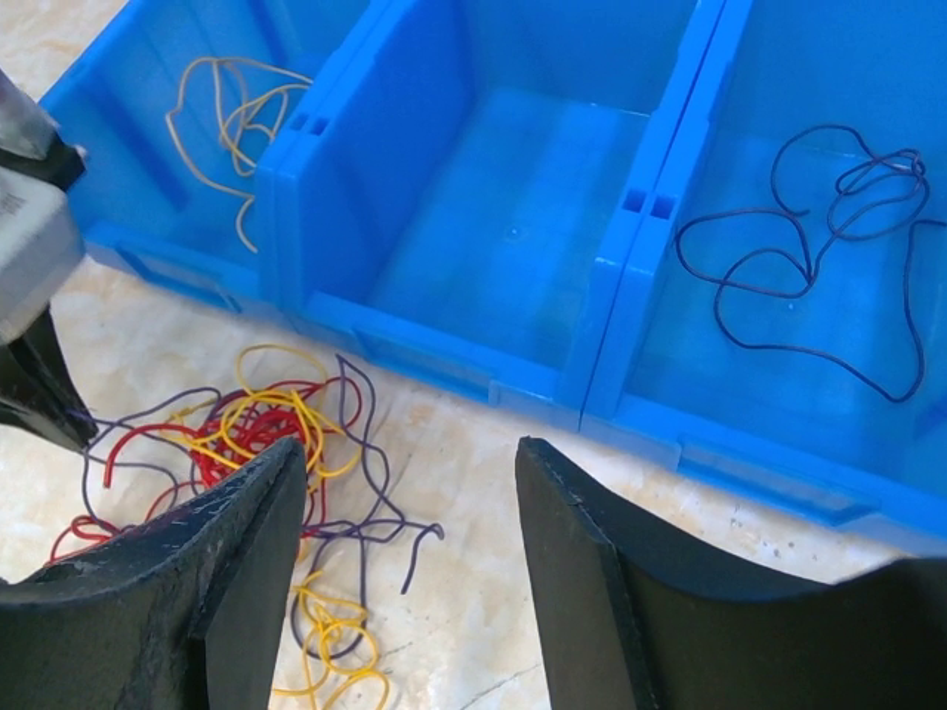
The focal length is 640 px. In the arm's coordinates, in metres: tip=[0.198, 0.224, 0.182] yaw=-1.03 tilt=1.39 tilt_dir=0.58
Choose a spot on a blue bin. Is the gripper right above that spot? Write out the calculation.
Blue bin: pixel (924, 472)
Going straight down, the gripper lands at: (478, 583)
Gap right in the image ≈ 0.193 m
Gap up in the image ≈ 0.036 m
Image right, in the arm's axes = (cos(yaw), sin(yaw)) = (cos(-1.03), sin(-1.03)) = (0.515, -0.857)
Image up, in the arm's axes = (-sin(yaw), cos(yaw)) = (0.857, 0.515)
Move = gap right × image right + gap up × image up = 0.193 × (0.515, -0.857) + 0.036 × (0.857, 0.515) = (0.130, -0.147) m
Goal = tip + move = (0.198, 0.224) + (0.130, -0.147) = (0.328, 0.077) m
Distance to move = √(0.130² + (-0.147)²) = 0.196 m
Lined up (within 0.02 m)? 0.196 ≥ 0.02, so no
